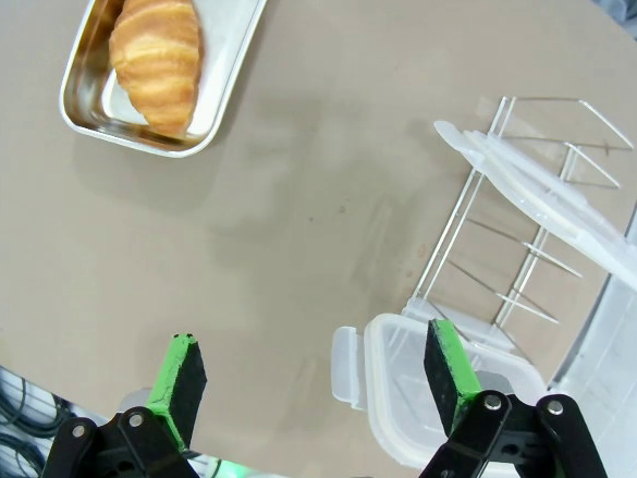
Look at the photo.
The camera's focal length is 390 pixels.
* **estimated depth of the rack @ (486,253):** 33.5 cm
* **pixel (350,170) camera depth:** 31.2 cm
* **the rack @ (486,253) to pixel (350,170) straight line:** 14.4 cm
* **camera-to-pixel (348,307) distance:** 33.9 cm
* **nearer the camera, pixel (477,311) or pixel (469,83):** Pixel (469,83)
